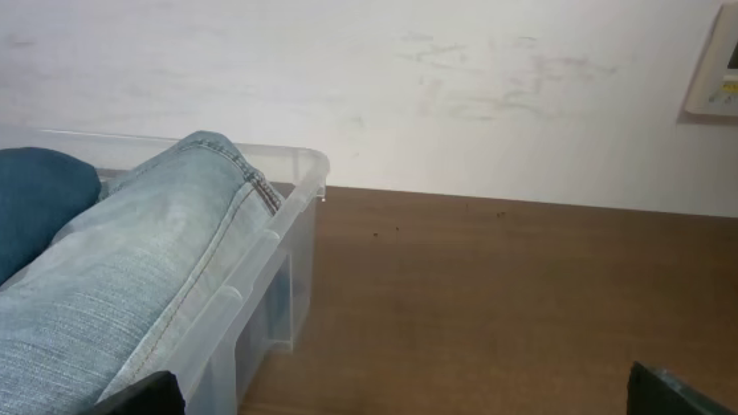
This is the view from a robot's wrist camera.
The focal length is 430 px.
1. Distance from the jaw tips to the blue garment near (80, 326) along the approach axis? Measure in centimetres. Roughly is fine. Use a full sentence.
Along where the gripper points, the separation between its tips and the blue garment near (80, 326) is 8 centimetres.
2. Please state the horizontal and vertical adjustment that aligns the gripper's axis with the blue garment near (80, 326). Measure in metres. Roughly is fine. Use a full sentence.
To center the blue garment near (80, 326) on the tool axis, the gripper moves 0.13 metres to the left and 0.04 metres down.
